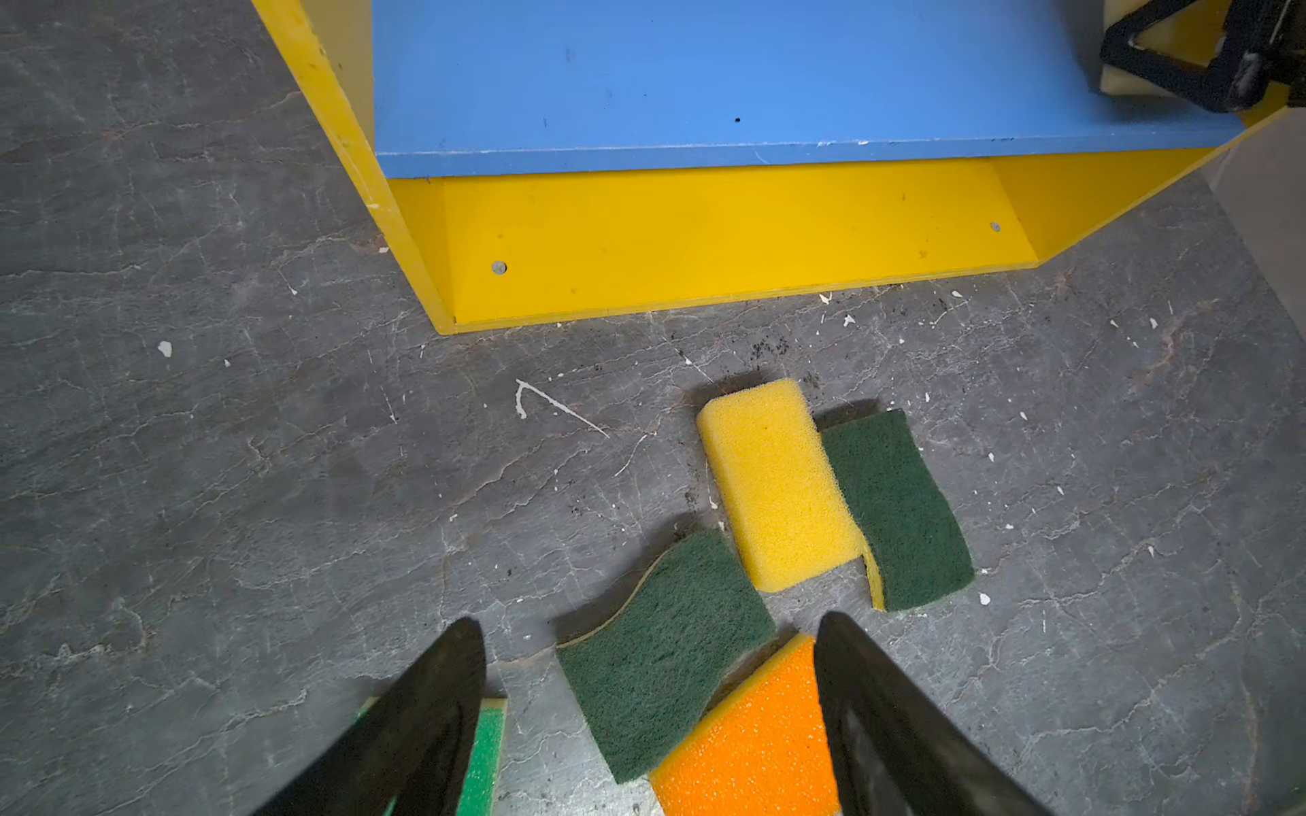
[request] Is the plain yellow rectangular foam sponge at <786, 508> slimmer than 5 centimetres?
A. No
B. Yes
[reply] A. No
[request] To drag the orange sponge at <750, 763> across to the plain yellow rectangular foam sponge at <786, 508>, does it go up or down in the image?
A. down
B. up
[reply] B. up
